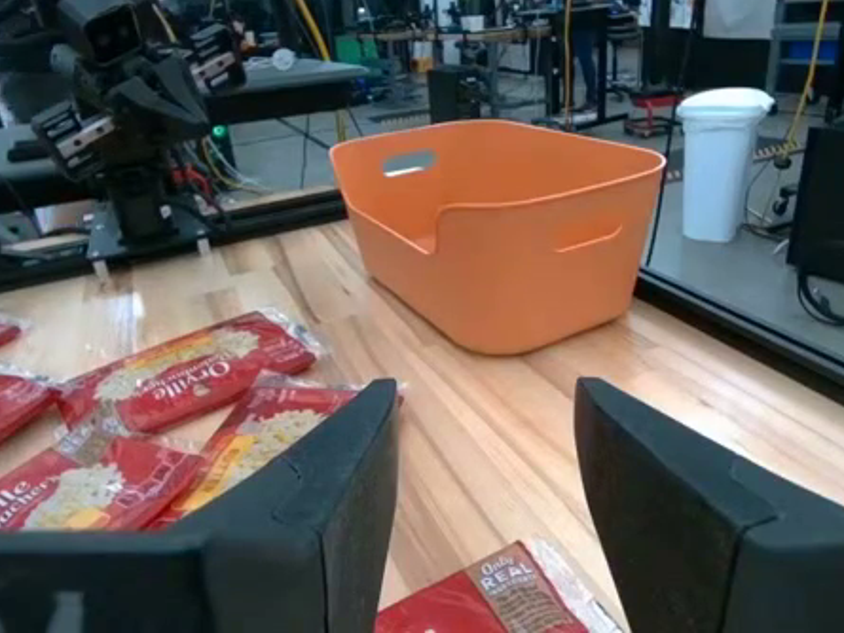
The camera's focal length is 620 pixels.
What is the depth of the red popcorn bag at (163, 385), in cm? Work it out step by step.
Real size ≈ 16.9 cm
Edge pixels: (67, 423), (302, 332)
Size in the image = √((302 − 67)² + (423 − 332)²) = 252 px
Distance = focal length × real size ÷ size in the image = 620 × 16.9 ÷ 252 = 41.6 cm
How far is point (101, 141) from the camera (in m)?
0.520
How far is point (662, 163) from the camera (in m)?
0.427
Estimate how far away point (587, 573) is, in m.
0.271
